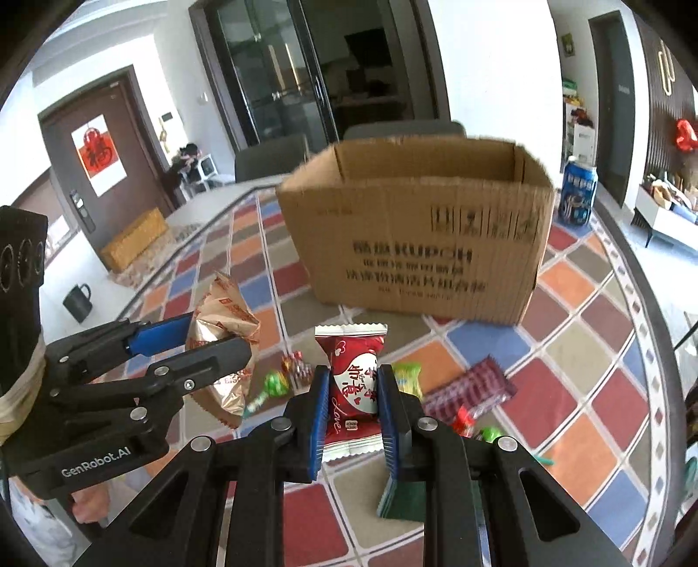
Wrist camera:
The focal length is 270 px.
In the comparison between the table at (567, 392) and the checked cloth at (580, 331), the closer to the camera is the table.
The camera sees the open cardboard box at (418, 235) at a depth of 20.0 cm.
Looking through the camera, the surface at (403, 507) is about 14.6 cm away.
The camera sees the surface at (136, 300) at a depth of 47.0 cm.
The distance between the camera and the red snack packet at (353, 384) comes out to 10.4 cm.
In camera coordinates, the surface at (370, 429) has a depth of 10.1 cm.
